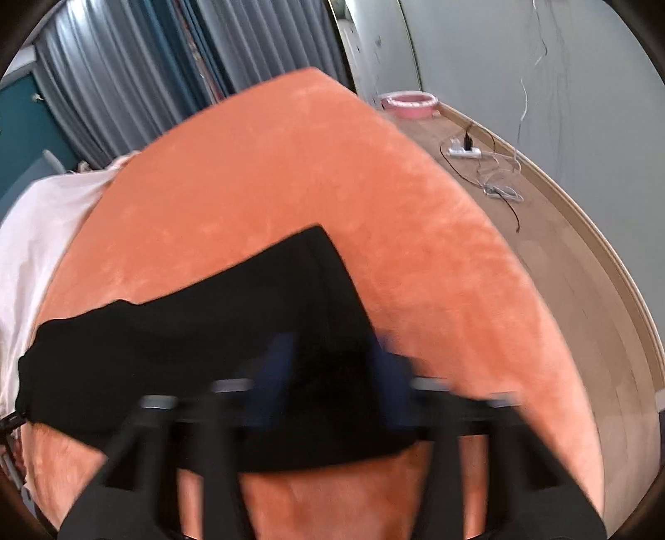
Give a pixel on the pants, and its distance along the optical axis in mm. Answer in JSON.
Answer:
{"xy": [187, 358], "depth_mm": 163}

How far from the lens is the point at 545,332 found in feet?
0.38

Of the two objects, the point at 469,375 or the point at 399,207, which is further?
the point at 399,207

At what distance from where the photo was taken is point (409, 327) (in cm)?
14.6

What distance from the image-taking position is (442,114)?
134.4 centimetres

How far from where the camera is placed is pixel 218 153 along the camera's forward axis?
429mm

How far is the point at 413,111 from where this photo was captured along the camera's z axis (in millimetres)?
1333

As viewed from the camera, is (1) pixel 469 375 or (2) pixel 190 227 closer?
(1) pixel 469 375

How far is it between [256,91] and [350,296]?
112.3cm

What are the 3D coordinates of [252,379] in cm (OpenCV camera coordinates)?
(-2.7, 3.6, 7.8)

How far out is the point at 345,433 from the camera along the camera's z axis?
11.3 cm

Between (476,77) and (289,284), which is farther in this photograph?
(476,77)

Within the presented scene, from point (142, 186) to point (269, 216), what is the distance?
554 mm

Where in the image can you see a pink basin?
(409, 102)

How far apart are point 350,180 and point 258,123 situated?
37.9 cm

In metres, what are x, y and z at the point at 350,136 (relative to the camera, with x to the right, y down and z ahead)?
(0.024, -0.188, 0.314)

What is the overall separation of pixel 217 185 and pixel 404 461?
1.267 ft

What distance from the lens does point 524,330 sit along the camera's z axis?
0.12 metres

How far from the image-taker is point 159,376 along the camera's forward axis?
0.501 ft
